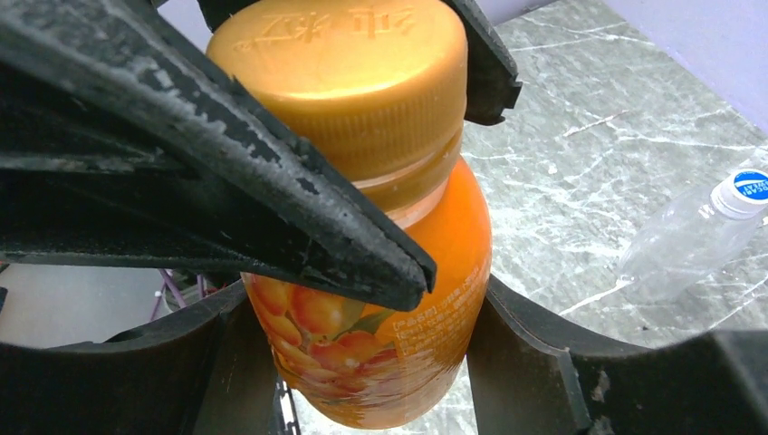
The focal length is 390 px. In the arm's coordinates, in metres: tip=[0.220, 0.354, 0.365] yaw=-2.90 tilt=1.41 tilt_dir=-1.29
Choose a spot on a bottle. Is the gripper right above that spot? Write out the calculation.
Bottle: at (696, 233)
Going straight down, the gripper lands at: (375, 265)
Offset right in the picture ≈ 0.227 m
Offset up in the picture ≈ 0.097 m
Picture right, in the arm's axes = (cos(yaw), sin(yaw)) = (cos(-2.90), sin(-2.90)) = (-0.971, -0.239)
Picture up, in the arm's axes = (-sin(yaw), cos(yaw)) = (0.239, -0.971)
Move = offset right × picture right + offset up × picture up = 0.227 × (-0.971, -0.239) + 0.097 × (0.239, -0.971) = (-0.197, -0.148) m
Target = tip + move = (0.220, 0.354) + (-0.197, -0.148) = (0.023, 0.206) m
Distance to move = √((-0.197)² + (-0.148)²) = 0.246 m
Lined up (within 0.02 m)? 0.246 ≥ 0.02, so no
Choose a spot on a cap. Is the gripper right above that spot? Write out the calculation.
Cap: at (740, 194)
Going straight down, the gripper lands at: (375, 265)
Offset right in the picture ≈ 0.232 m
Offset up in the picture ≈ 0.098 m
Picture right, in the arm's axes = (cos(yaw), sin(yaw)) = (cos(-2.90), sin(-2.90)) = (-0.971, -0.239)
Picture up, in the arm's axes = (-sin(yaw), cos(yaw)) = (0.239, -0.971)
Move = offset right × picture right + offset up × picture up = 0.232 × (-0.971, -0.239) + 0.098 × (0.239, -0.971) = (-0.202, -0.151) m
Target = tip + move = (0.220, 0.354) + (-0.202, -0.151) = (0.018, 0.203) m
Distance to move = √((-0.202)² + (-0.151)²) = 0.252 m
Lined up (within 0.02 m)? 0.252 ≥ 0.02, so no
